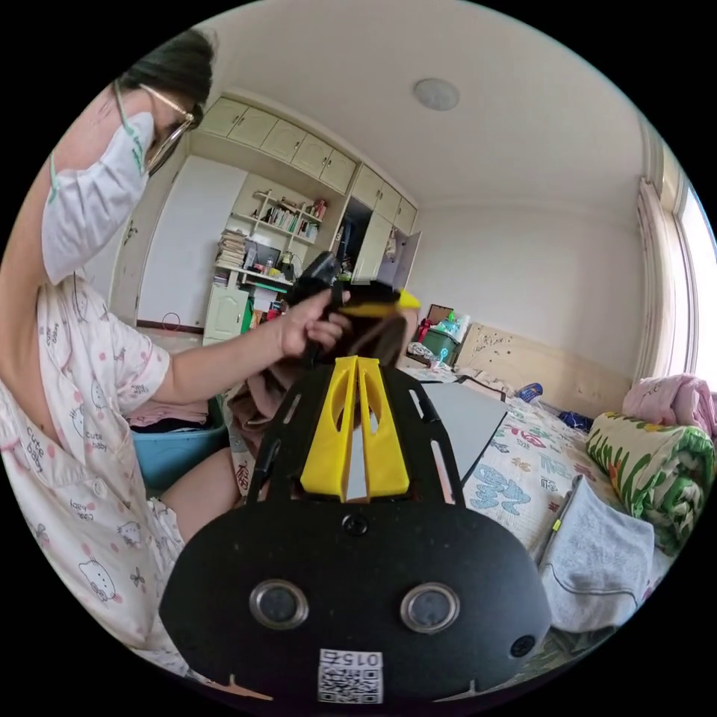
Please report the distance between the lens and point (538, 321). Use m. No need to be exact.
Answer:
It's roughly 2.75 meters from the lens.
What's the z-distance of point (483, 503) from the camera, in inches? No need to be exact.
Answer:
I'd estimate 18 inches.
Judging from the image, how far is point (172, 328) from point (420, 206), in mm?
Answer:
My estimate is 6529 millimeters.
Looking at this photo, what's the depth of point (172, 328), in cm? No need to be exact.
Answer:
324 centimeters, roughly.
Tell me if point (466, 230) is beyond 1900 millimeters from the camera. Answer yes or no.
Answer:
Yes
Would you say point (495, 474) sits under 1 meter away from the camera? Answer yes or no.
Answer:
Yes
